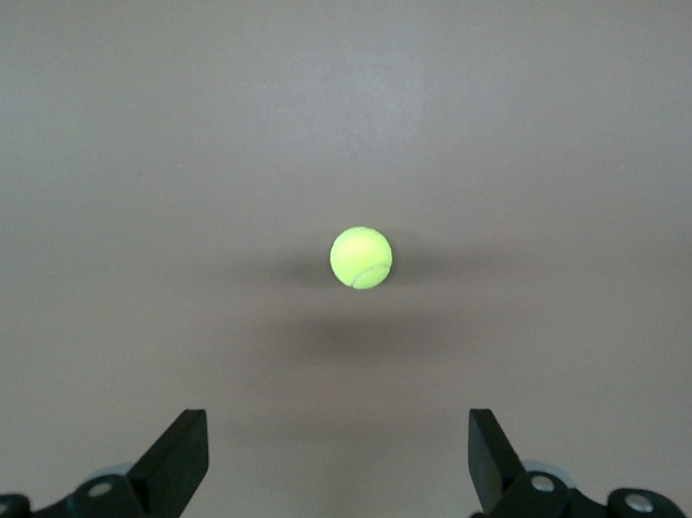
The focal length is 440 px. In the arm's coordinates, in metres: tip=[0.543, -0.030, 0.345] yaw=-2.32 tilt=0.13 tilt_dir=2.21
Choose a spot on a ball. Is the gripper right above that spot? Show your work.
Ball: pixel (362, 256)
Going straight down, the gripper lands at: (363, 247)
Error right in the picture ≈ -0.002 m
Error up in the picture ≈ -0.010 m
Picture right, in the arm's axes = (cos(yaw), sin(yaw)) = (cos(-2.32), sin(-2.32)) = (-0.681, -0.732)
Picture up, in the arm's axes = (-sin(yaw), cos(yaw)) = (0.732, -0.681)
Move = error right × picture right + error up × picture up = -0.002 × (-0.681, -0.732) + (-0.010) × (0.732, -0.681) = (-0.006, 0.008) m
Target = tip + move = (0.543, -0.030) + (-0.006, 0.008) = (0.537, -0.022) m
Length of the move = √((-0.006)² + 0.008²) = 0.010 m
Lined up (within 0.02 m)? 0.010 < 0.02, so yes
